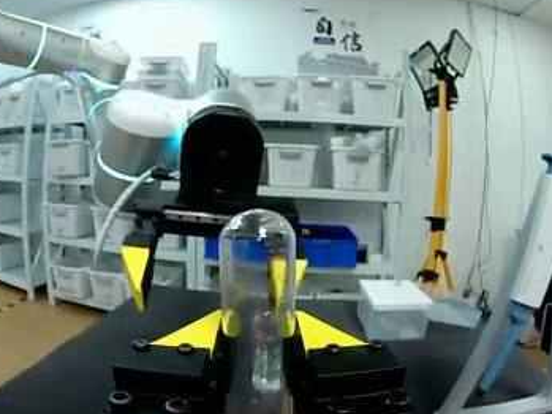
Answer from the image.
Input: How far is the surface at column 344, row 133 away from the surface at column 351, row 154? (Unit: centimeters) Digits only.
Output: 51
Input: Need depth of the surface at column 75, row 24 from the camera. (Unit: centimeters) Digits only.
Output: 238
Input: I'd like the distance from the camera to the surface at column 18, row 350. (Unit: centimeters) Digits only.
Output: 133
Input: Say the depth of the surface at column 536, row 103. (Unit: centimeters) Digits only.
Output: 212
Input: Which is at less depth: the surface at column 276, row 95 or the surface at column 510, row 395?
Output: surface at column 510, row 395
